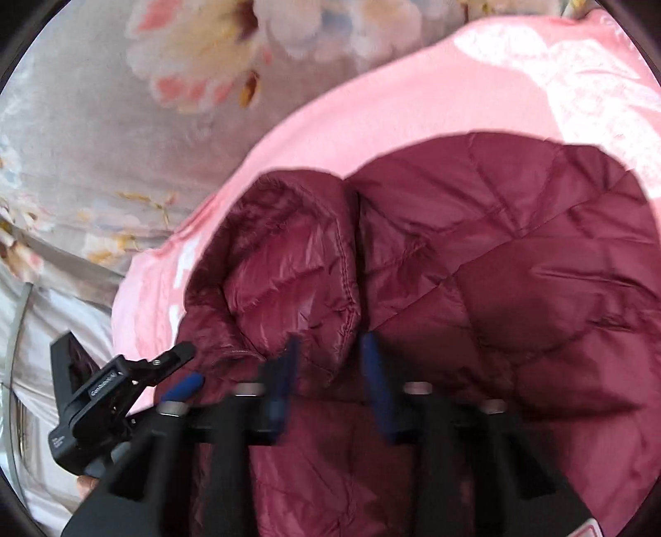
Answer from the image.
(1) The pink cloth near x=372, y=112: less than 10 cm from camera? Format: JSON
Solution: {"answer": false}
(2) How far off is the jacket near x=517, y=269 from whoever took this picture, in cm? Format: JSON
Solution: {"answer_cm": 8.2}
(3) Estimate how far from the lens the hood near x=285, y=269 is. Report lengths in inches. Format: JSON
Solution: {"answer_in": 8.0}
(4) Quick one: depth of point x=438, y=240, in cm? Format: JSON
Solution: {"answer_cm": 11.2}
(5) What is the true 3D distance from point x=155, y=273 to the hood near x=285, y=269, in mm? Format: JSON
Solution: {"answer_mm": 440}
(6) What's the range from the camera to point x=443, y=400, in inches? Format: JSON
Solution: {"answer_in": 2.8}
